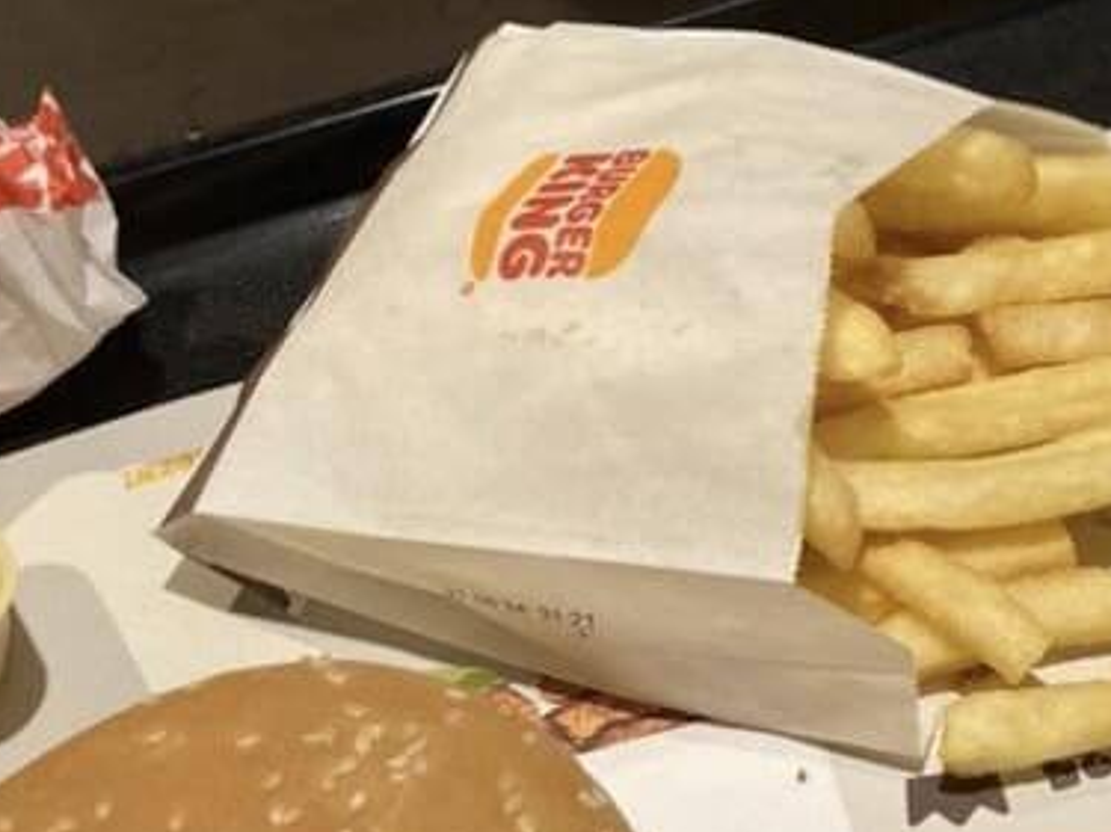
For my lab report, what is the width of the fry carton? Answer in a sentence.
The fry carton has a width of 4.1 in.
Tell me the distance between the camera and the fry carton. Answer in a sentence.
As far as I can tell, the fry carton is 18.7 in from the camera.
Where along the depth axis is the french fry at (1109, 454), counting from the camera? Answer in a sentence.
The depth of the french fry at (1109, 454) is 18.6 in.
